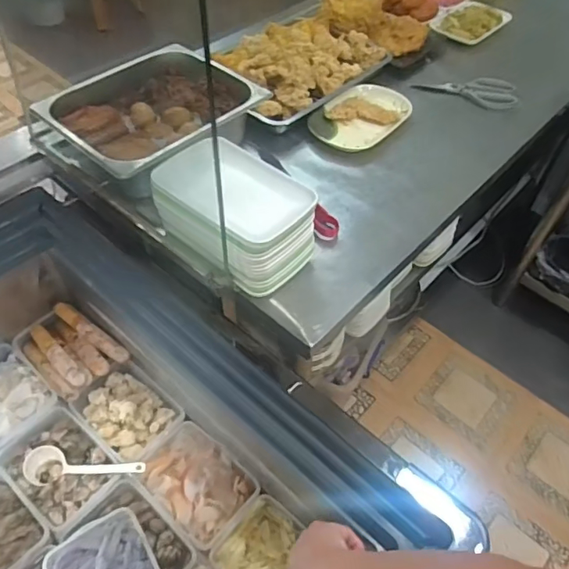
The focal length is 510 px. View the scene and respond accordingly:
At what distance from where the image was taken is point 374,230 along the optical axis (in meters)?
0.816

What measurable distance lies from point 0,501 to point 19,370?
23.0 cm

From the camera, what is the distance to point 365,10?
1.125 metres

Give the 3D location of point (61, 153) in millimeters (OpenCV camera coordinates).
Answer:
(-388, -228, 882)

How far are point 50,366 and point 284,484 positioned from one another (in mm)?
459

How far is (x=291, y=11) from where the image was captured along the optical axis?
1.198 meters

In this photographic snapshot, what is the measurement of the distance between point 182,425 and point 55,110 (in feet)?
1.857

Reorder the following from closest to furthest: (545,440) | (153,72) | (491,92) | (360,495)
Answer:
(360,495)
(153,72)
(491,92)
(545,440)

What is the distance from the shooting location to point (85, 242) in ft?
2.799

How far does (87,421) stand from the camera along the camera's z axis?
0.855 metres

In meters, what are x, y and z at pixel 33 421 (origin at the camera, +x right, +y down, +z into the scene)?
(-0.418, 0.229, 0.846)

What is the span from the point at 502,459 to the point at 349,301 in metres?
0.900

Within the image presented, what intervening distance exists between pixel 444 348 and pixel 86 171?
3.756 feet

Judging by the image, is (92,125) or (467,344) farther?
(467,344)

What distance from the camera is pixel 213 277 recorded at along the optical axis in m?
0.702

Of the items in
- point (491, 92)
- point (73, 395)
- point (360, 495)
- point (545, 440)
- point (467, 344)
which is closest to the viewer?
point (360, 495)

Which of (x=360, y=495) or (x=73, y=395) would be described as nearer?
(x=360, y=495)

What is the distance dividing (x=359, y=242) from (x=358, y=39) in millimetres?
540

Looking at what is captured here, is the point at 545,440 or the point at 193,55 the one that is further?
the point at 545,440

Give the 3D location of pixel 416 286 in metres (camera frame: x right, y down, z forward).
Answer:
(0.357, 0.005, 1.368)

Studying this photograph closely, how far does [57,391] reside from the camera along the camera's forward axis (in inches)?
33.30

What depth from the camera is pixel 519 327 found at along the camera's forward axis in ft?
5.444

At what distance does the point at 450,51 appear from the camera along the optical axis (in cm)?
117.0
